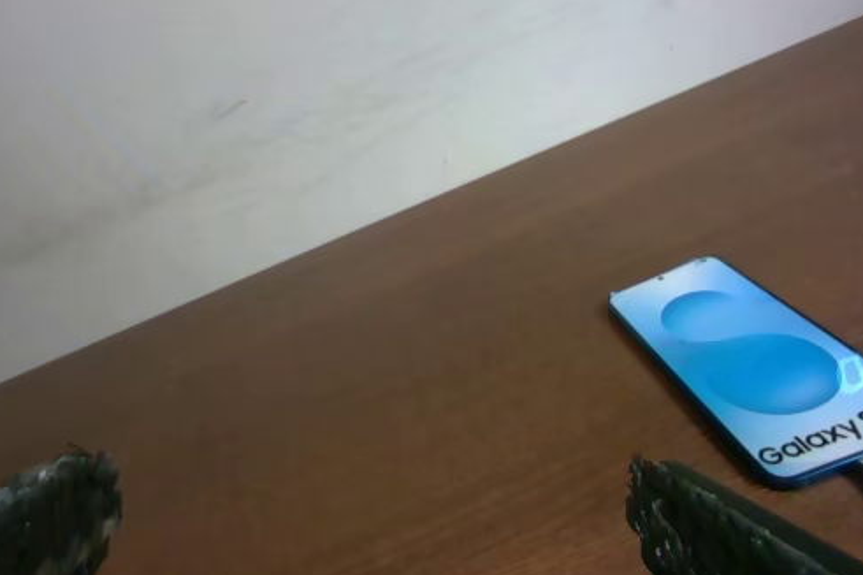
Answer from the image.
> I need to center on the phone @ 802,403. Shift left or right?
Relative to the end effector, the phone @ 802,403 falls on the right.
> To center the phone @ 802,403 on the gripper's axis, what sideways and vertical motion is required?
The alignment correction needed for the phone @ 802,403 in gripper coordinates is 0.191 m to the right and 0.090 m down.
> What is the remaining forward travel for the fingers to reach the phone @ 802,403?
For the fingertips to be even with the phone @ 802,403, the arm must advance 0.137 m.
